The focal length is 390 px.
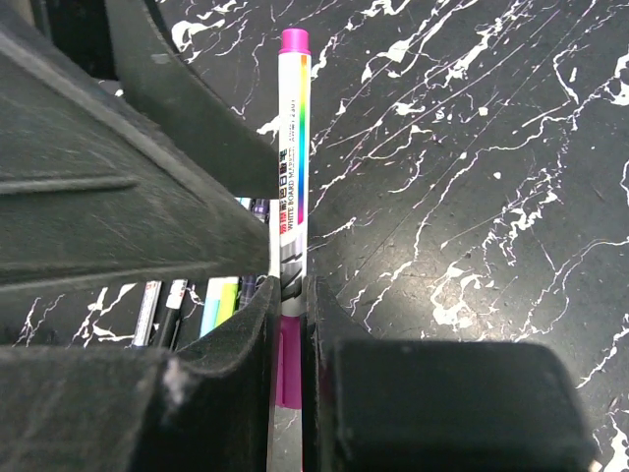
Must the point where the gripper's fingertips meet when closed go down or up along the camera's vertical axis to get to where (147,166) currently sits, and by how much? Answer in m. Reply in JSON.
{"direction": "up", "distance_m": 0.033}

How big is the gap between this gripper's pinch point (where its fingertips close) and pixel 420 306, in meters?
0.14

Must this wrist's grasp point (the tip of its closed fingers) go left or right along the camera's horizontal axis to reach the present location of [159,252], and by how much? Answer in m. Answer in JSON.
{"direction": "left", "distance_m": 0.028}

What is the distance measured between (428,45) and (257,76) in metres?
0.14

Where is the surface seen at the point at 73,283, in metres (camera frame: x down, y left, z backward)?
(0.010, 0.055, -0.087)

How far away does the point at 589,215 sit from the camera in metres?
0.25

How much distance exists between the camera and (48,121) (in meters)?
0.08

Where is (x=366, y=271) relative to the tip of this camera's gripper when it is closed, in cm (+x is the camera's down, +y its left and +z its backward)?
(0.6, -4.4, -12.4)

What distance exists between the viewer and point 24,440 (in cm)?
2.9

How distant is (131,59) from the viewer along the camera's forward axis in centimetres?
16.3

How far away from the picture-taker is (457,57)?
0.28 meters

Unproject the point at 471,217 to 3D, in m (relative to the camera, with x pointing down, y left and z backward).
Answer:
(-0.015, -0.107, -0.265)

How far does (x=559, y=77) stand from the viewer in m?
0.27

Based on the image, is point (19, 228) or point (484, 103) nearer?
point (19, 228)

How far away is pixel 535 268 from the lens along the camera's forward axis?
0.828 ft

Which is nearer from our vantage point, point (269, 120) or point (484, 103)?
point (484, 103)

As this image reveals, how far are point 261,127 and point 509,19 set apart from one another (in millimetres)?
202

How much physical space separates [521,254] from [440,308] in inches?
2.53

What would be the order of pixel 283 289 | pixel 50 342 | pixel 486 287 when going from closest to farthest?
pixel 283 289, pixel 486 287, pixel 50 342

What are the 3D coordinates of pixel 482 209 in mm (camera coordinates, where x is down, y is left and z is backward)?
(-20, -115, -265)

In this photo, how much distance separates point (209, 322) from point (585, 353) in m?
0.25

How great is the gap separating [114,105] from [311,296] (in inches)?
2.80

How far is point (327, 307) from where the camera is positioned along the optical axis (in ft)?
0.35

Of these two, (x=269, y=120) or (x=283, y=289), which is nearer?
(x=283, y=289)

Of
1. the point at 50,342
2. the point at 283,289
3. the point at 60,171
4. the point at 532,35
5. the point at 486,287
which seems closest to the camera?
the point at 60,171

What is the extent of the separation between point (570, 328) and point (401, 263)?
0.11 m

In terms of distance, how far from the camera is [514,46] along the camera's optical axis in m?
0.28
